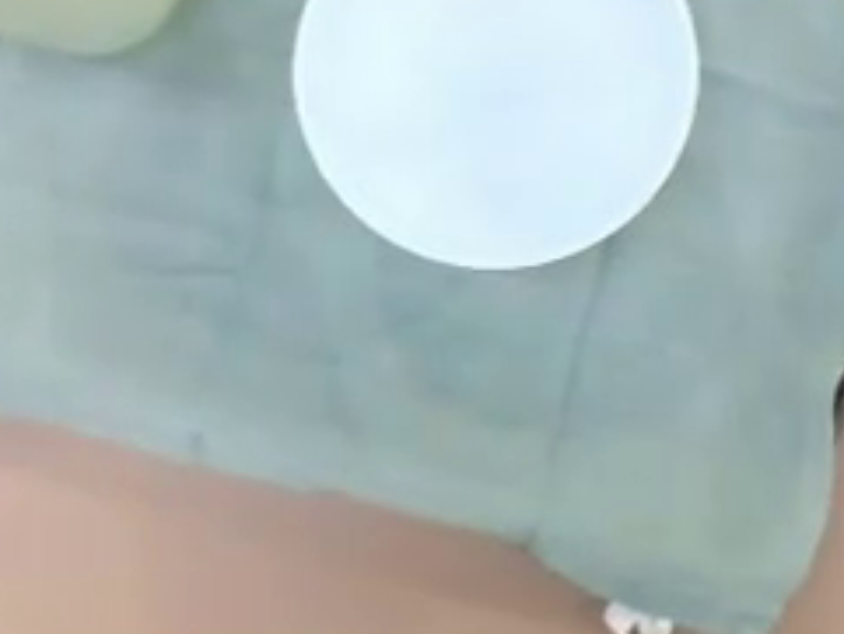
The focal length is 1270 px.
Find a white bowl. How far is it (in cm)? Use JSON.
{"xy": [492, 43], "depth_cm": 34.8}
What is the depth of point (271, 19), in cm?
39.3
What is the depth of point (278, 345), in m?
0.397
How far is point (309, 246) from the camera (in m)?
0.398
